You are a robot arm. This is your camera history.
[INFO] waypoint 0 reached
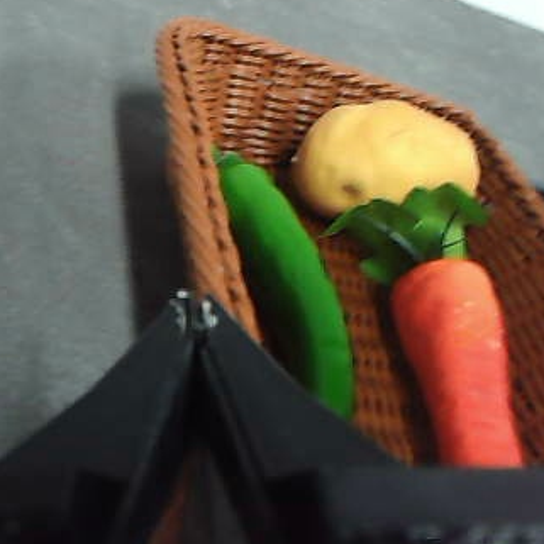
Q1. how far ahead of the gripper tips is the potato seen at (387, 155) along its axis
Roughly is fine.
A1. ~21 centimetres.

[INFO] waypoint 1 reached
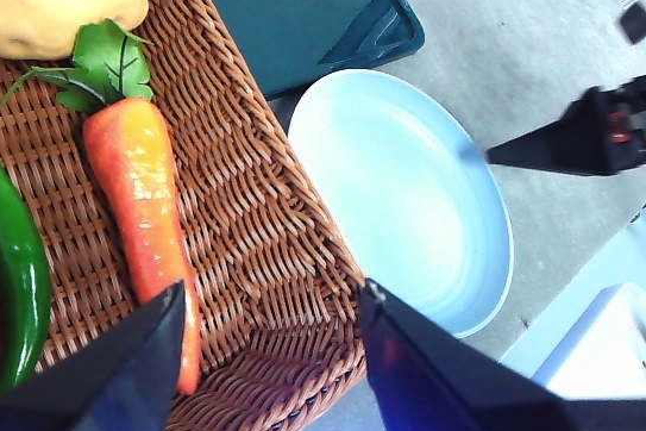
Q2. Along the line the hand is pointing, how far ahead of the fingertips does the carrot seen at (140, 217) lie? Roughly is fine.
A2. ~12 centimetres.

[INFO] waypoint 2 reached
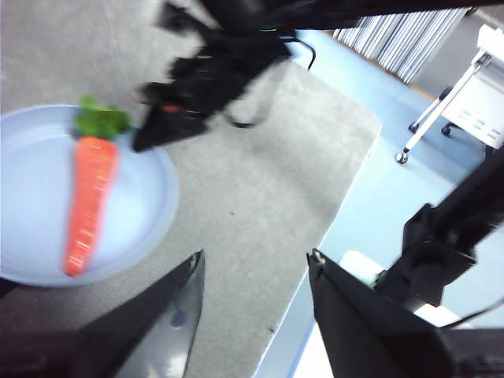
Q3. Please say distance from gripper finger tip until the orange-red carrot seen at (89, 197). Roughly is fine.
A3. ~32 centimetres.

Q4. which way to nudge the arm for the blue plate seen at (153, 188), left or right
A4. Left.

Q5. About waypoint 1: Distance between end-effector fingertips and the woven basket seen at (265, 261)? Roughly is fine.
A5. ~16 centimetres.

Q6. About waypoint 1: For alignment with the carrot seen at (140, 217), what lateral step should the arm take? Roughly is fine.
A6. Left 6 centimetres.

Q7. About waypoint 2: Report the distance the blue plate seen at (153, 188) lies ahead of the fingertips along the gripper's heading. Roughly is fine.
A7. ~30 centimetres.

